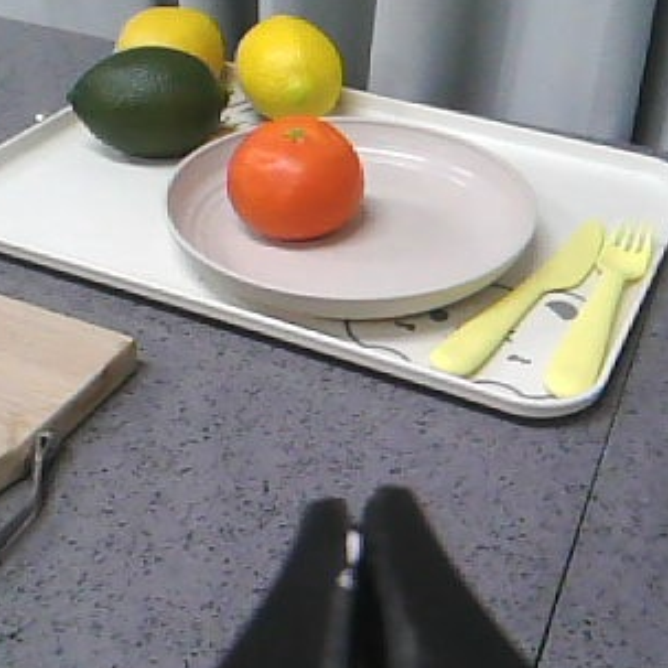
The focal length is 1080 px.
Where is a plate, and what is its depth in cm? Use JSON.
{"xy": [444, 221], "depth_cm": 60.9}
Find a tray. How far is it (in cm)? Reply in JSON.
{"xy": [47, 199], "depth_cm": 60.9}
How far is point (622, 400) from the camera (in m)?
0.486
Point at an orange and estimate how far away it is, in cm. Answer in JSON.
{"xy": [294, 173], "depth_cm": 54.8}
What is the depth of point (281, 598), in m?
0.090
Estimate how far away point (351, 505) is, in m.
0.422
